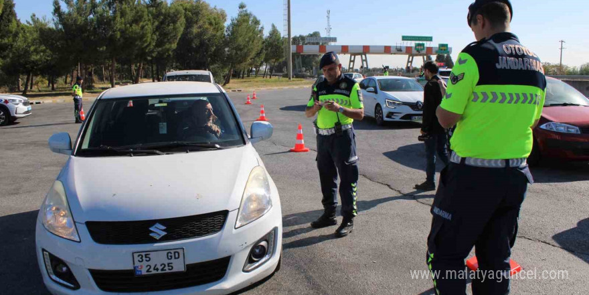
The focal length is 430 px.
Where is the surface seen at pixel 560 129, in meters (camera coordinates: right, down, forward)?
(4.44, -0.31, 7.25)

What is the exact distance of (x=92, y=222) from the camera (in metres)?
2.89

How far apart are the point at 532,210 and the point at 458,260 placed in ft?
11.1

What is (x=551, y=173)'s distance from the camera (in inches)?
282

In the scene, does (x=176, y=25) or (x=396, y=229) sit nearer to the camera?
(x=396, y=229)

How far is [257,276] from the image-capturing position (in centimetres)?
308

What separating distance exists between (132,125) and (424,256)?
9.98 feet

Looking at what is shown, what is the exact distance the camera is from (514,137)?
2.42 meters

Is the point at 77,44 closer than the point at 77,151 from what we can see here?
No

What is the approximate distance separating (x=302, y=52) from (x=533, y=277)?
6430cm

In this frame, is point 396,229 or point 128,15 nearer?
point 396,229

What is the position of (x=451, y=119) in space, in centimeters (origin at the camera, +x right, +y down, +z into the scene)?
(90, -16, 249)

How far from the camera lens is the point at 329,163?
4.69 meters

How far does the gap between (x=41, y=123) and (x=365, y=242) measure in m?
14.8

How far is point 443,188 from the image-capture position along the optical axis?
2578 mm

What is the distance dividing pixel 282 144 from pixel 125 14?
27.6m

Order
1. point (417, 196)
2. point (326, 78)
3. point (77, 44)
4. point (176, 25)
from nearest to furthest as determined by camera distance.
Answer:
point (326, 78), point (417, 196), point (77, 44), point (176, 25)

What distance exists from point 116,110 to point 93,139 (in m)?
0.42

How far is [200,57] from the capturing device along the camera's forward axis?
45.2m

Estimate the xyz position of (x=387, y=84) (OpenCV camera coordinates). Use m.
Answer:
(3.09, -2.09, 14.35)

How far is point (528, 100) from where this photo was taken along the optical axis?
7.88 feet

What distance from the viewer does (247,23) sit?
48.6m

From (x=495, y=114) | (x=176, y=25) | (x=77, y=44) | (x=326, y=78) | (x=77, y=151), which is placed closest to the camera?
(x=495, y=114)
